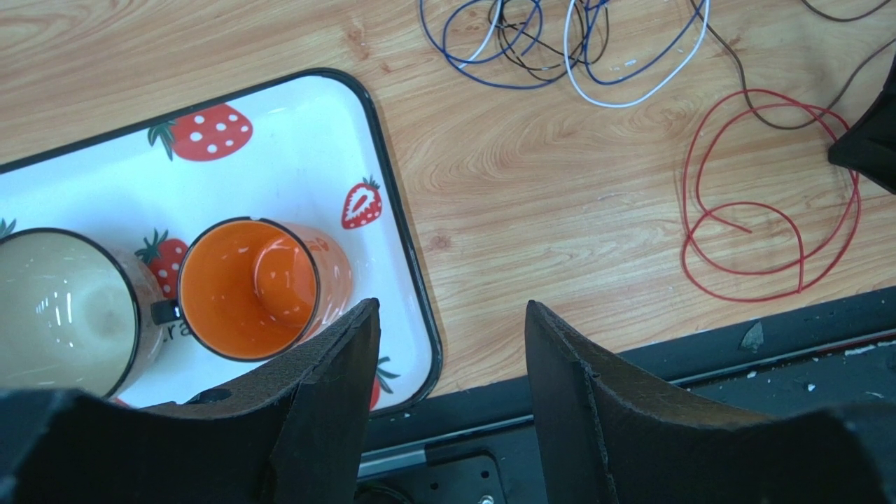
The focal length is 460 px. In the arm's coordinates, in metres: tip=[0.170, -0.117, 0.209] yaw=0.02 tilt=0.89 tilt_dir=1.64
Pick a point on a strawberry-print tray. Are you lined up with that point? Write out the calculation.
Strawberry-print tray: at (269, 152)
Spot straight below the gripper: (468, 284)
Offset right in the image ~ -0.157 m
Offset up in the image ~ 0.102 m
Image right, in the arm's axes = (cos(yaw), sin(yaw)) = (cos(0.02), sin(0.02)) = (1.000, 0.020)
Image up, in the arm's axes = (-sin(yaw), cos(yaw)) = (-0.020, 1.000)
Move = offset right * image right + offset up * image up = -0.157 * (1.000, 0.020) + 0.102 * (-0.020, 1.000) = (-0.159, 0.099) m
New position = tip + move = (0.170, -0.117) + (-0.159, 0.099) = (0.011, -0.018) m
Distance to move = sqrt((-0.159)**2 + 0.099**2) = 0.187 m
Lined up (within 0.02 m)? 0.187 >= 0.02, so no
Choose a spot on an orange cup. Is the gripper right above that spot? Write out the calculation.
Orange cup: at (266, 270)
Spot straight below the gripper: (468, 284)
Offset right in the image ~ -0.156 m
Offset up in the image ~ 0.010 m
Image right, in the arm's axes = (cos(yaw), sin(yaw)) = (cos(0.02), sin(0.02)) = (1.000, 0.020)
Image up, in the arm's axes = (-sin(yaw), cos(yaw)) = (-0.020, 1.000)
Move = offset right * image right + offset up * image up = -0.156 * (1.000, 0.020) + 0.010 * (-0.020, 1.000) = (-0.156, 0.007) m
New position = tip + move = (0.170, -0.117) + (-0.156, 0.007) = (0.014, -0.110) m
Distance to move = sqrt((-0.156)**2 + 0.007**2) = 0.156 m
Lined up (within 0.02 m)? 0.156 >= 0.02, so no
